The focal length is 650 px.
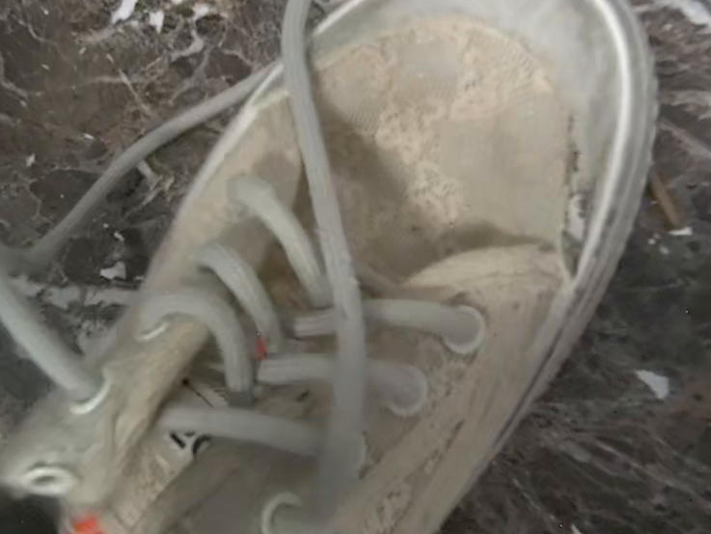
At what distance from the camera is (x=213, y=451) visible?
115mm

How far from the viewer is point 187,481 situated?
0.114m

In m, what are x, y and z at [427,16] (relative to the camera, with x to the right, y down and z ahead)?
(0.016, -0.053, 0.147)

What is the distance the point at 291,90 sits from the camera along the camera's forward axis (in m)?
0.142

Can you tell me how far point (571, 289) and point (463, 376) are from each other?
0.096 feet

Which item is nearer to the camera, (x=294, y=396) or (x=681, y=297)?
(x=294, y=396)

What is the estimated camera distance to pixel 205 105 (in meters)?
0.204

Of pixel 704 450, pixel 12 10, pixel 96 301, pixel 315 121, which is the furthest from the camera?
pixel 12 10

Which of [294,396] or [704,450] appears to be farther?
[704,450]

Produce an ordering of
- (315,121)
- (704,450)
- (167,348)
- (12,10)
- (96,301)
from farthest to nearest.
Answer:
(12,10)
(96,301)
(704,450)
(315,121)
(167,348)

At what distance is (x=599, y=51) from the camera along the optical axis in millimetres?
139

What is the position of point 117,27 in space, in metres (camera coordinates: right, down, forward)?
(-0.082, -0.077, 0.213)

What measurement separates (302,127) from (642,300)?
0.330ft

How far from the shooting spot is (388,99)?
0.148m

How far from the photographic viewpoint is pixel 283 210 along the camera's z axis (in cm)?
12.8

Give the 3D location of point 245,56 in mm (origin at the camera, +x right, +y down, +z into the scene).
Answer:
(-36, -63, 204)

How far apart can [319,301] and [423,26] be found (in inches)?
2.60

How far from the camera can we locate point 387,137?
14.9 cm

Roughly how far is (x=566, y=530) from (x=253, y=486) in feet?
0.307

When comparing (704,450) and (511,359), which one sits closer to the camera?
(511,359)

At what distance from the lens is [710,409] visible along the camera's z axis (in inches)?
6.74

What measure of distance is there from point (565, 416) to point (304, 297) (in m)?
0.086

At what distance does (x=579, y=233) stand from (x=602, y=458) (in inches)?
2.51
